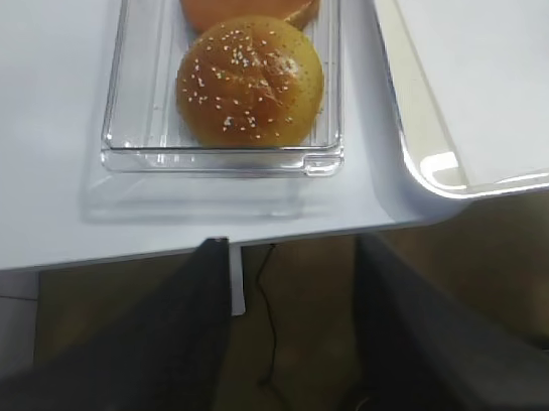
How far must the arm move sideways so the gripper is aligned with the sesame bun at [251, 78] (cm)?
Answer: Roughly 1.9 cm left.
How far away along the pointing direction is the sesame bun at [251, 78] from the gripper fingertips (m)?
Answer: 0.183 m from the fingertips.
